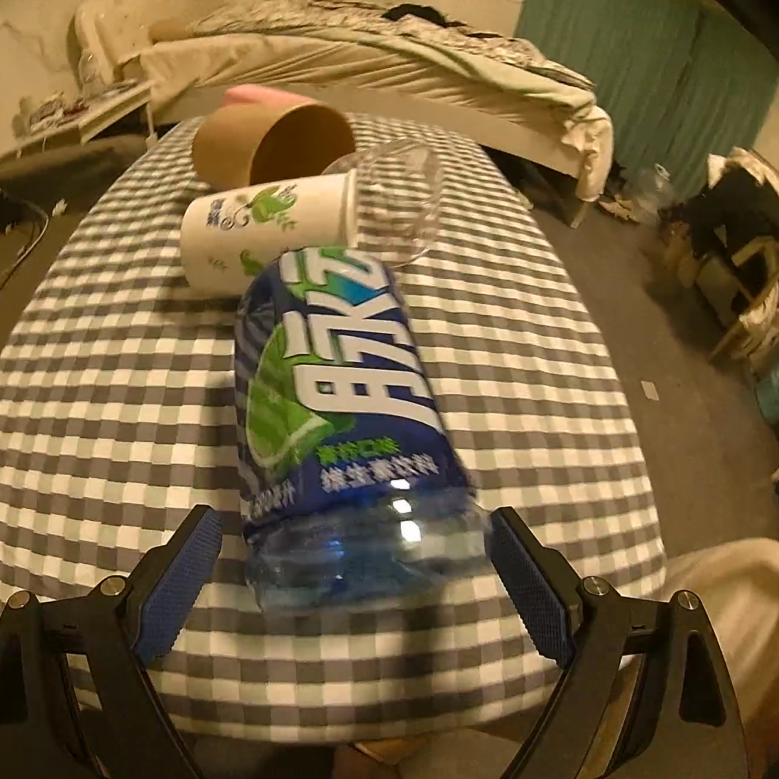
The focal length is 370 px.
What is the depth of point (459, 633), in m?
0.12
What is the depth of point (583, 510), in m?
0.15
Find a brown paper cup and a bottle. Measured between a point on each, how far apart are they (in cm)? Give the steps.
Brown paper cup: at (245, 144), depth ≈ 15.8 cm
Bottle: at (358, 496), depth ≈ 7.9 cm
Offset in the image plane ≈ 17.6 cm
Depth offset = 15.8 - 7.9 = 7.9 cm
Straight-line distance = √(offset in the image plane² + depth offset²) = √(17.6² + 7.9²) = 19.3 cm
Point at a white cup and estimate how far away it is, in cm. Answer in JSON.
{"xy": [232, 233], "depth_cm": 14.1}
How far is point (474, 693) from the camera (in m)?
0.11
